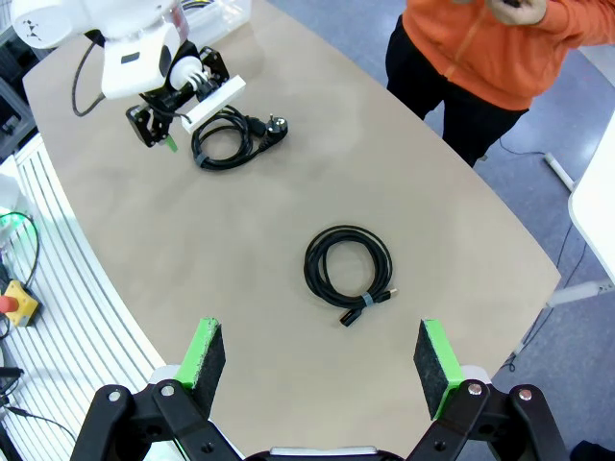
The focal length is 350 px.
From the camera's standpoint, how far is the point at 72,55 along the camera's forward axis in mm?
638

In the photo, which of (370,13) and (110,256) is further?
(370,13)

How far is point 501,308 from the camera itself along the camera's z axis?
507 millimetres

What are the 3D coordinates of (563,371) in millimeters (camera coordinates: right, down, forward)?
(1292, 668, 1317)

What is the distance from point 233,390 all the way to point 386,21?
7.423 ft

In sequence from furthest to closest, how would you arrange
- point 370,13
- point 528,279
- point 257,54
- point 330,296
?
point 370,13, point 257,54, point 528,279, point 330,296

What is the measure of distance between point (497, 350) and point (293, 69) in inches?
24.70

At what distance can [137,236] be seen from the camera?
51.8 cm

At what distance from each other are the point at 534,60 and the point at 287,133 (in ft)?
1.602

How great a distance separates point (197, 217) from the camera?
53.1cm

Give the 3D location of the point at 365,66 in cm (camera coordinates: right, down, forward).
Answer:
(32.6, -97.0, 177.2)

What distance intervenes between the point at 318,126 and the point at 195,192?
239 mm

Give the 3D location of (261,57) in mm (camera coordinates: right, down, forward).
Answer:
(-93, -367, 631)

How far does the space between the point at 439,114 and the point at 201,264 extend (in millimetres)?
1590

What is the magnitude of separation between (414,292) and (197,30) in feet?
2.021

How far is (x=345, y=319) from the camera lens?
1.581ft

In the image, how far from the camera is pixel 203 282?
1.650 ft

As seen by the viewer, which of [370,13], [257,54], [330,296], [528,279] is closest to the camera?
[330,296]

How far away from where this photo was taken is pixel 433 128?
5.362 feet

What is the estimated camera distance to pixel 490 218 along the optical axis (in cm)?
55.0

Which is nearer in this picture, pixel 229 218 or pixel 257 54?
pixel 229 218

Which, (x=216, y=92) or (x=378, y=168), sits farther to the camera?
(x=378, y=168)

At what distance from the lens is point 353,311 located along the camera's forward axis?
485 millimetres
